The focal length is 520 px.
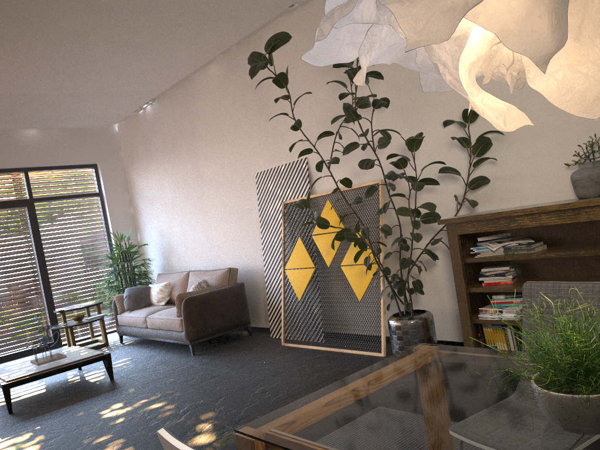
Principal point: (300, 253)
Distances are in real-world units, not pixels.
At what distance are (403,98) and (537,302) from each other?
291 centimetres

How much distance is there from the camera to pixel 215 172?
23.1 feet

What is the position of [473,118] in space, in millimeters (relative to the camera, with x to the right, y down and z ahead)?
(1330, -1037, 3973)

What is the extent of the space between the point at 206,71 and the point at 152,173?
2.26 metres

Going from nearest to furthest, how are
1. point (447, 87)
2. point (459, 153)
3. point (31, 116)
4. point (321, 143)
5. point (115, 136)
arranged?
1. point (447, 87)
2. point (459, 153)
3. point (321, 143)
4. point (31, 116)
5. point (115, 136)

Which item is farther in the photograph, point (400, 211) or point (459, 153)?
point (459, 153)

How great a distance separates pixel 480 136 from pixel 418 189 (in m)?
0.62

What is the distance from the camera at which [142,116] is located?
328 inches

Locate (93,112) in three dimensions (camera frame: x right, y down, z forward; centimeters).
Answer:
(-302, -206, 758)

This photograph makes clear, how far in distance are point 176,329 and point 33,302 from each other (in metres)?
3.35

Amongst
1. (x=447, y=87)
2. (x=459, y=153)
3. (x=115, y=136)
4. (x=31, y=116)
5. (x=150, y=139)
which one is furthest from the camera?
(x=115, y=136)

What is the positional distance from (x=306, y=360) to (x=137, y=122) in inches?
213

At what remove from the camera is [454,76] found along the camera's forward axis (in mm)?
1427

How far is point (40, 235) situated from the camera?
8.28 meters

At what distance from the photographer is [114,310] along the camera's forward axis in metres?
7.70

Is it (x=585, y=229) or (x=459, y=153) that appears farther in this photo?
(x=459, y=153)

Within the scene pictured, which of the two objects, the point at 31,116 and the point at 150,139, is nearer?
the point at 31,116

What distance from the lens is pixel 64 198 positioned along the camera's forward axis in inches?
337

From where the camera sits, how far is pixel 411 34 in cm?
107

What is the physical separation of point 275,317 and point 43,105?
4.18 m

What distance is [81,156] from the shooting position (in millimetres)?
8680

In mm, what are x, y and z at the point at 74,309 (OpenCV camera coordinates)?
(-3363, 838, 7744)

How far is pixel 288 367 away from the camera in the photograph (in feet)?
16.1
